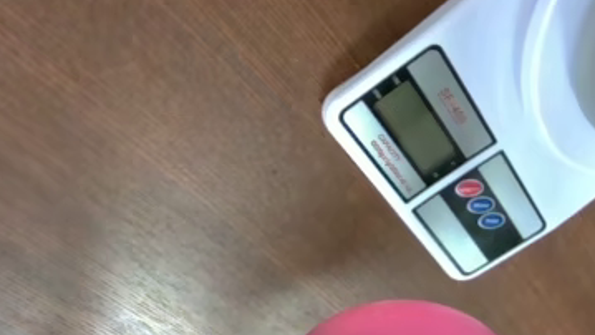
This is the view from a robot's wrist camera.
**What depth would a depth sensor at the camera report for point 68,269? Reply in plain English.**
The distance from the camera to point 68,269 is 27.1 centimeters.

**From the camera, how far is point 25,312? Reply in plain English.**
Relative to the camera, point 25,312 sits at a depth of 27.5 centimeters.

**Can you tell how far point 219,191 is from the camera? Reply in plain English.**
From the lens, point 219,191 is about 27.3 centimeters away.

